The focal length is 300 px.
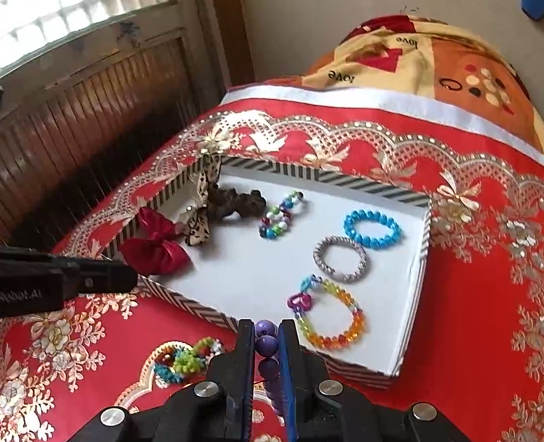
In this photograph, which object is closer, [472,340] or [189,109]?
[472,340]

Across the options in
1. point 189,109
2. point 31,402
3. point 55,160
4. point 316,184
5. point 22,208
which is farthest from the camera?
point 189,109

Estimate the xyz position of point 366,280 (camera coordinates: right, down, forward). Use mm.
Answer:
(95, 58, 290)

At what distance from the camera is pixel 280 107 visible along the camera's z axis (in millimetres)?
547

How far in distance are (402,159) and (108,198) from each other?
488 mm

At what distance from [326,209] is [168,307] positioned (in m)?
0.22

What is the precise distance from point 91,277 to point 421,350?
0.864ft

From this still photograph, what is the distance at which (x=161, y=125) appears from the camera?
0.72 meters

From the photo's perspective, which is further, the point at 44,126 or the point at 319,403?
the point at 44,126

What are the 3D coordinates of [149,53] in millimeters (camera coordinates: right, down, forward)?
(-284, -412, 606)

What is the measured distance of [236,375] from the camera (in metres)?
0.08

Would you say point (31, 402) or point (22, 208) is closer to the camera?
point (31, 402)

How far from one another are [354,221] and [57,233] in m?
0.56

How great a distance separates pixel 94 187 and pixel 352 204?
0.53m

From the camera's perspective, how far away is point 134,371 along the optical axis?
24.1 centimetres

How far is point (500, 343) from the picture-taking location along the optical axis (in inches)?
8.39

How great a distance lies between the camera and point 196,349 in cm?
24.2

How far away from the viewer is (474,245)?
30.8cm

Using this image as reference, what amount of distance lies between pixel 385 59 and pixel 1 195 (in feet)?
2.58

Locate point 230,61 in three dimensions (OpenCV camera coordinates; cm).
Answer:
(-12.0, -49.1, 83.0)

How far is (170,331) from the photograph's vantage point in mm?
272

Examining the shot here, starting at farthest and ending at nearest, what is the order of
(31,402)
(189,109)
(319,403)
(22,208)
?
1. (189,109)
2. (22,208)
3. (31,402)
4. (319,403)

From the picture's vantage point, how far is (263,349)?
0.11 m
